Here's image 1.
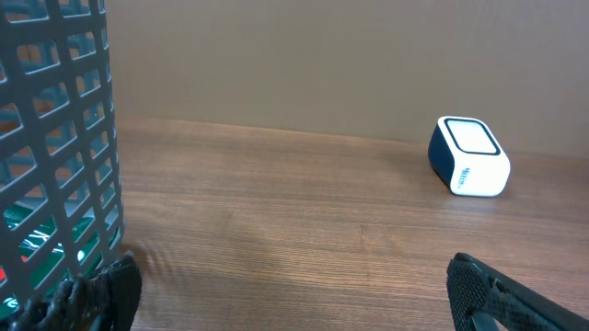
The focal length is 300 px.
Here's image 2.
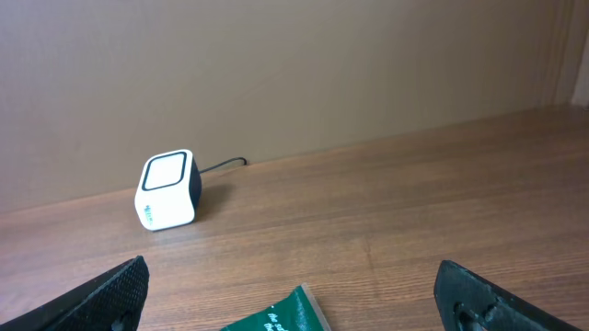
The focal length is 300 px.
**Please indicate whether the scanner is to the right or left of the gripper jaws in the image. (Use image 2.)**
Left

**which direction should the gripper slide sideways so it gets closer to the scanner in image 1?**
Right

